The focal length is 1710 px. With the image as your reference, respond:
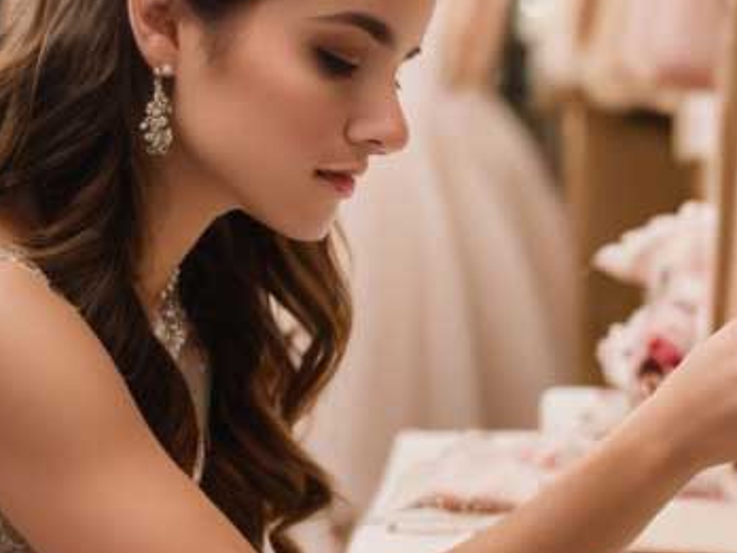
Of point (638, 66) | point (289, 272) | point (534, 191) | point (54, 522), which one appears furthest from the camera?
point (534, 191)

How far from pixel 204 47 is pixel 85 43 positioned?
0.39 feet

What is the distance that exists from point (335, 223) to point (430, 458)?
23.3 inches

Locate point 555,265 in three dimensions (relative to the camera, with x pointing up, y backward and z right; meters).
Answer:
(0.03, -4.66, 0.50)

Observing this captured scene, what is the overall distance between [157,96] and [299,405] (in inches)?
17.7

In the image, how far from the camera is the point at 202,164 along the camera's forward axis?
1.39 meters

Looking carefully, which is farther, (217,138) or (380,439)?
(380,439)

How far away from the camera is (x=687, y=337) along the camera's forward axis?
2147 mm

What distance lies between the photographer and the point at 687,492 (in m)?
2.02

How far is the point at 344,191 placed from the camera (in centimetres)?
136

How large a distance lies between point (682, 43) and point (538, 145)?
1670 mm

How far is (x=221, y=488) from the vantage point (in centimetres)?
163

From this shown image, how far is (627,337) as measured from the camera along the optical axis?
2.21 meters

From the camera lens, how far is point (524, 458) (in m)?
2.09

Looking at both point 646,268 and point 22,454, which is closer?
point 22,454

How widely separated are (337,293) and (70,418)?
56 cm

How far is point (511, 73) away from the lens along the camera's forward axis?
15.8 feet

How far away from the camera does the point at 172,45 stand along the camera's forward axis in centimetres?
134

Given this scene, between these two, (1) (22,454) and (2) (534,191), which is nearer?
(1) (22,454)

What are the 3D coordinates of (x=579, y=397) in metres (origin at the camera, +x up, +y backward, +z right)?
(-0.18, -2.54, 0.31)

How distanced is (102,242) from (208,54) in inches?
6.8

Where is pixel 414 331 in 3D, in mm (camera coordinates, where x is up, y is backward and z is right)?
(-128, -4030, 105)

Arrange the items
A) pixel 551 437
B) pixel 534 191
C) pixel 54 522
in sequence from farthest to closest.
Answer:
pixel 534 191
pixel 551 437
pixel 54 522
